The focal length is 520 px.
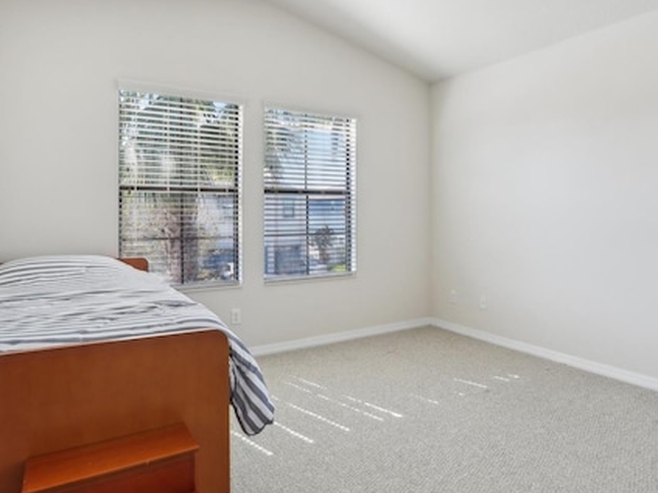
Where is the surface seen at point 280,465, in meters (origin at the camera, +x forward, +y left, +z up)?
(2.39, 0.20, -0.97)

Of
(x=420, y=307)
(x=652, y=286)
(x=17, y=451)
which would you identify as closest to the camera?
(x=17, y=451)

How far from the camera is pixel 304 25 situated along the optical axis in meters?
4.32

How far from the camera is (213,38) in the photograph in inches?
156

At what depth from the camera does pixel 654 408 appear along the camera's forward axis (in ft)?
9.23

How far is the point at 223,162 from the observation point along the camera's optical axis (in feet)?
13.4

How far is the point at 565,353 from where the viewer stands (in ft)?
12.2

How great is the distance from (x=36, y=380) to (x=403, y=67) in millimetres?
4080

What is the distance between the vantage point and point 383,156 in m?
4.74

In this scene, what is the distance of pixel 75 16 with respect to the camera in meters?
3.54

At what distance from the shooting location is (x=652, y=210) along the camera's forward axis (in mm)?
3108

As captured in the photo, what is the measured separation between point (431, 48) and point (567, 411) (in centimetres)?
301

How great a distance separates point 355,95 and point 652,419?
3353 millimetres

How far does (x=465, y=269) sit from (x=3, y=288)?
11.2 ft

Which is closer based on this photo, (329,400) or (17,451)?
(17,451)

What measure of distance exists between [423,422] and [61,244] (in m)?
2.55

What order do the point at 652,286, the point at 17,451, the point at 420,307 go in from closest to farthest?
the point at 17,451 → the point at 652,286 → the point at 420,307

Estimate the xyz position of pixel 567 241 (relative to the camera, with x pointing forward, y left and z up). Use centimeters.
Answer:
(369, -179, 3)

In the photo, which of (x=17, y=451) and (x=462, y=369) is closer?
(x=17, y=451)

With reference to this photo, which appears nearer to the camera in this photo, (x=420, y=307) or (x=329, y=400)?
(x=329, y=400)

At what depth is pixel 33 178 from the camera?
3.49 metres

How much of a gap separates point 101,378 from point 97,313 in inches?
16.8

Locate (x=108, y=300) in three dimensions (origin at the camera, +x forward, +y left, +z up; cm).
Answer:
(229, 90, -22)
